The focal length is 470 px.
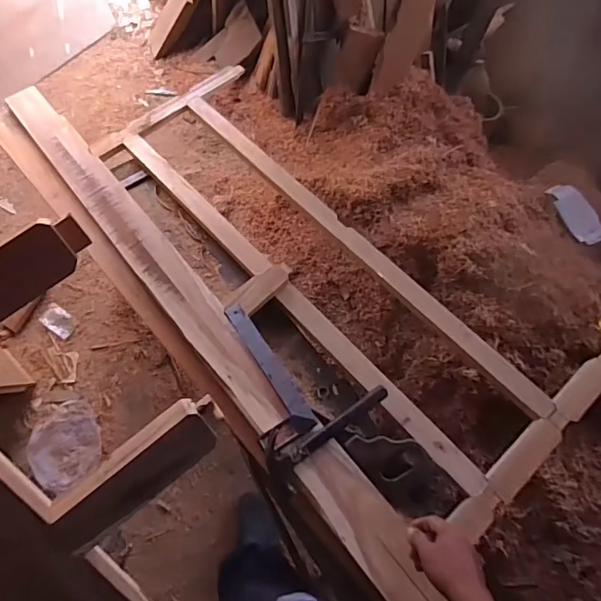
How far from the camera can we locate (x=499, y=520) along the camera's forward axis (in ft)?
4.44

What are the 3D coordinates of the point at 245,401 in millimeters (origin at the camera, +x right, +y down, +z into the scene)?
(-119, 204, 984)

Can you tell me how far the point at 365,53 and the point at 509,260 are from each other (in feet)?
2.83

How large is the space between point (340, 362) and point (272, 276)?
248 millimetres

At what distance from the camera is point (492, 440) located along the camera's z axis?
1.33 metres

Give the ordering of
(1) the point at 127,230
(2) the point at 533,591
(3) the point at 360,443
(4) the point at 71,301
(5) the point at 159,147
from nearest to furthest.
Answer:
(3) the point at 360,443, (1) the point at 127,230, (2) the point at 533,591, (4) the point at 71,301, (5) the point at 159,147

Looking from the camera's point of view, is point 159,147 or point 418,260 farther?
point 159,147

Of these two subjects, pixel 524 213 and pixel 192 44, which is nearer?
pixel 524 213

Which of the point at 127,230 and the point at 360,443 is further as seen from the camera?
the point at 127,230

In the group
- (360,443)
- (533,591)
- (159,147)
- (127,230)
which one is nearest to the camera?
(360,443)

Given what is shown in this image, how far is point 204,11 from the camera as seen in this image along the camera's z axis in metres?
2.02

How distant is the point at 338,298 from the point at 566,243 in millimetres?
685

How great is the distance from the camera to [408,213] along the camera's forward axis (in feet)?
4.76

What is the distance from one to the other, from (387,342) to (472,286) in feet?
0.92

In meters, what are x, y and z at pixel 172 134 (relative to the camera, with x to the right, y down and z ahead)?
(-0.570, -0.740, 1.953)

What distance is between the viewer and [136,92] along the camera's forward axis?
2.04m

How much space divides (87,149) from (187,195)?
340 mm

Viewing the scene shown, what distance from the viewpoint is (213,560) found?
1.40 metres

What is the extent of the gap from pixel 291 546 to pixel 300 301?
53.2 cm

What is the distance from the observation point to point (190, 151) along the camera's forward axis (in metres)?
1.93

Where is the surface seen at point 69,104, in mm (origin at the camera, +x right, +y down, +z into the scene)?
(-1079, -917, 1985)

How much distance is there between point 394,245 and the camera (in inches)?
55.61

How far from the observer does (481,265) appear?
4.418ft
